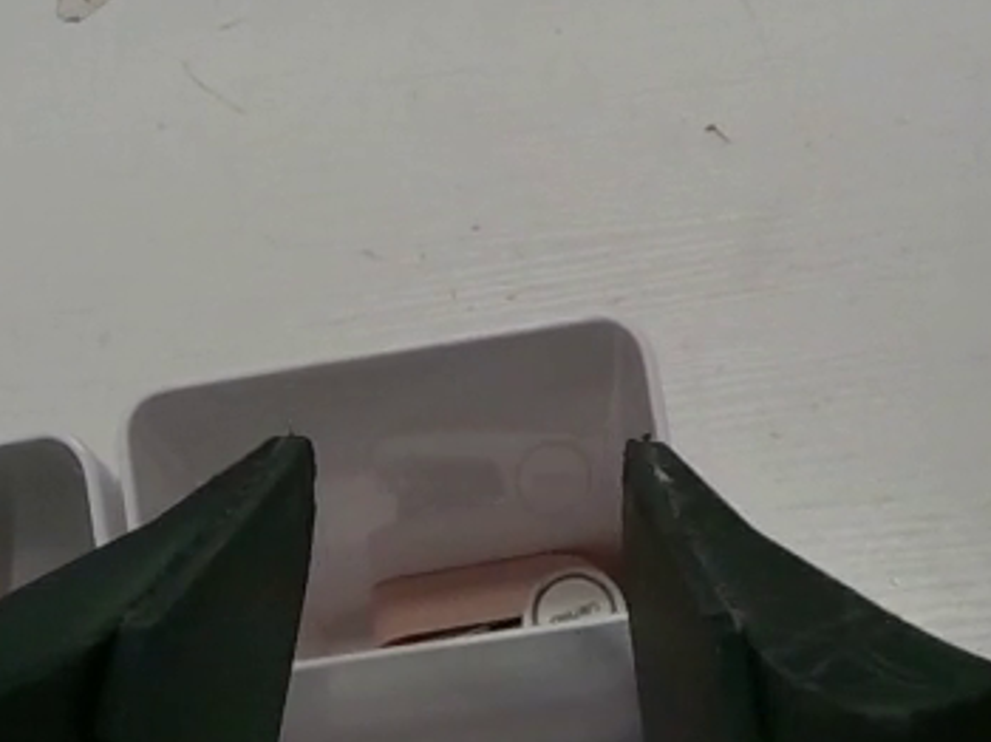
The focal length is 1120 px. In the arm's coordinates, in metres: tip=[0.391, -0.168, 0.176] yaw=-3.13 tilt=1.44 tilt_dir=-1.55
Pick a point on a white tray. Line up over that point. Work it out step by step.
White tray: pixel (383, 392)
Going straight down, the gripper lands at: (527, 696)
Error right in the image ≈ -0.021 m
Error up in the image ≈ 0.035 m
Image right, in the arm's axes = (cos(yaw), sin(yaw)) = (cos(-3.13), sin(-3.13)) = (-1.000, -0.012)
Image up, in the arm's axes = (-sin(yaw), cos(yaw)) = (0.012, -1.000)
Move = error right × image right + error up × image up = -0.021 × (-1.000, -0.012) + 0.035 × (0.012, -1.000) = (0.021, -0.035) m
Target = tip + move = (0.391, -0.168) + (0.021, -0.035) = (0.412, -0.203) m
Distance to move = √(0.021² + (-0.035)²) = 0.041 m
Lined up before moving (within 0.02 m)? 0.041 ≥ 0.02, so no
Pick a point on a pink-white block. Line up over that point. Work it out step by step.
Pink-white block: pixel (496, 596)
Going straight down, the gripper lands at: (527, 696)
Error right in the image ≈ -0.009 m
Error up in the image ≈ 0.028 m
Image right, in the arm's axes = (cos(yaw), sin(yaw)) = (cos(-3.13), sin(-3.13)) = (-1.000, -0.012)
Image up, in the arm's axes = (-sin(yaw), cos(yaw)) = (0.012, -1.000)
Move = error right × image right + error up × image up = -0.009 × (-1.000, -0.012) + 0.028 × (0.012, -1.000) = (0.009, -0.028) m
Target = tip + move = (0.391, -0.168) + (0.009, -0.028) = (0.400, -0.196) m
Distance to move = √(0.009² + (-0.028)²) = 0.029 m
Lined up before moving (within 0.02 m)? 0.029 ≥ 0.02, so no
